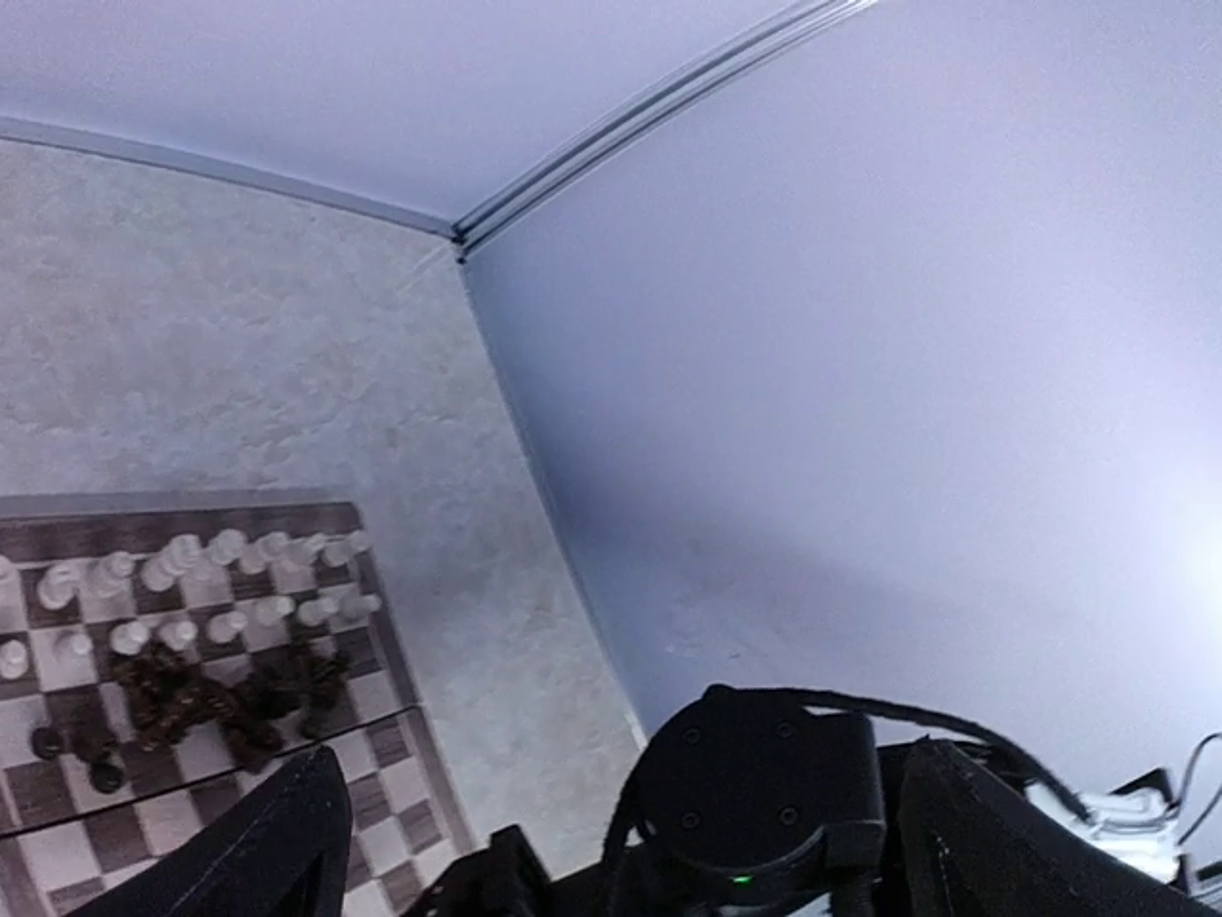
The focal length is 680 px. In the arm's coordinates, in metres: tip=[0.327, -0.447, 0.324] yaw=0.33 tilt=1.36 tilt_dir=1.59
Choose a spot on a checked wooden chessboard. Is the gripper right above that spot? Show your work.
Checked wooden chessboard: at (117, 831)
Going straight down, the gripper lands at: (112, 825)
Offset right in the image: about 0.003 m
Offset up in the image: about -0.002 m
Image right, in the arm's axes = (cos(yaw), sin(yaw)) = (cos(0.33), sin(0.33)) = (0.946, 0.324)
Image up, in the arm's axes = (-sin(yaw), cos(yaw)) = (-0.324, 0.946)
Move = offset right * image right + offset up * image up = 0.003 * (0.946, 0.324) + (-0.002) * (-0.324, 0.946) = (0.003, -0.001) m
New position = tip + move = (0.327, -0.447) + (0.003, -0.001) = (0.330, -0.448) m
Length of the move = sqrt(0.003^2 + (-0.001)^2) = 0.003 m
Lined up (within 0.02 m)? 0.003 < 0.02, so yes
